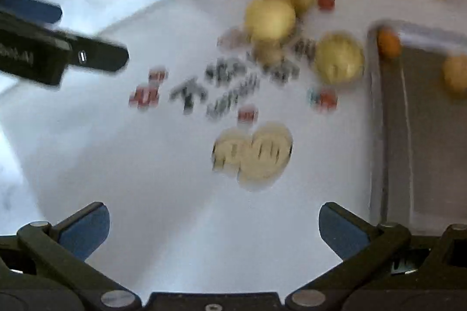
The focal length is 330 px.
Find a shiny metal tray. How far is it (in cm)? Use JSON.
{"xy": [450, 160], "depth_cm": 25.4}
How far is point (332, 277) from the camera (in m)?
0.062
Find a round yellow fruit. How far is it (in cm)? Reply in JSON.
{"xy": [269, 20], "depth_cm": 32.7}
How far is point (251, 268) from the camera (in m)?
0.224
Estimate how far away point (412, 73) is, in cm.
32.3
